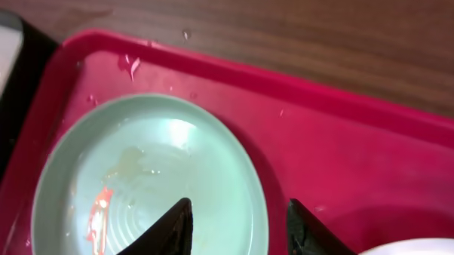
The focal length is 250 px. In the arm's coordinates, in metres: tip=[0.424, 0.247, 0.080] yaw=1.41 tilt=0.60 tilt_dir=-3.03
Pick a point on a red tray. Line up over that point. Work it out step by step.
Red tray: pixel (375, 161)
Going straight down, the gripper lands at: (259, 186)
Offset right in the picture ~ 0.077 m
Offset up in the picture ~ 0.018 m
Picture right, in the arm's axes = (cos(yaw), sin(yaw)) = (cos(1.41), sin(1.41)) = (0.160, 0.987)
Picture up, in the arm's axes = (-sin(yaw), cos(yaw)) = (-0.987, 0.160)
Move = offset right * picture right + offset up * picture up = 0.077 * (0.160, 0.987) + 0.018 * (-0.987, 0.160) = (-0.005, 0.079) m
Goal = tip + move = (0.424, 0.247) + (-0.005, 0.079) = (0.419, 0.326) m
Length of the move = sqrt((-0.005)**2 + 0.079**2) = 0.079 m
Lined up already (within 0.02 m)? 0.079 >= 0.02, so no
